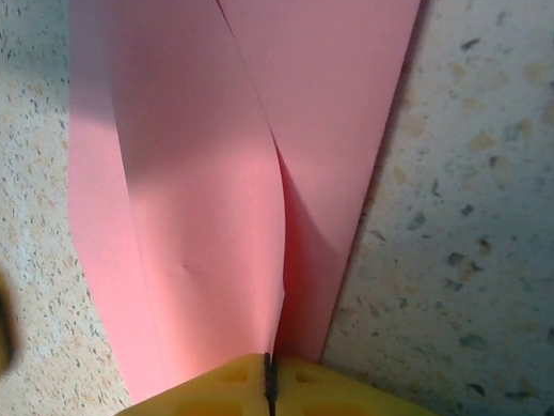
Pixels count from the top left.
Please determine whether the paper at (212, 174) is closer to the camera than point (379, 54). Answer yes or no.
no
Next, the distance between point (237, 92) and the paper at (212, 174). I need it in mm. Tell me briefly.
The actual distance between point (237, 92) and the paper at (212, 174) is close to 19 millimetres.
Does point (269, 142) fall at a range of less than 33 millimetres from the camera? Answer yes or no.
no
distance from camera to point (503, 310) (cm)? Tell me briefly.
Looking through the camera, point (503, 310) is about 6.1 centimetres away.
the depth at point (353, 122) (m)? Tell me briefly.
The depth of point (353, 122) is 0.070 metres.
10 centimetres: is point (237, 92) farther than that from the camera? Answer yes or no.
no
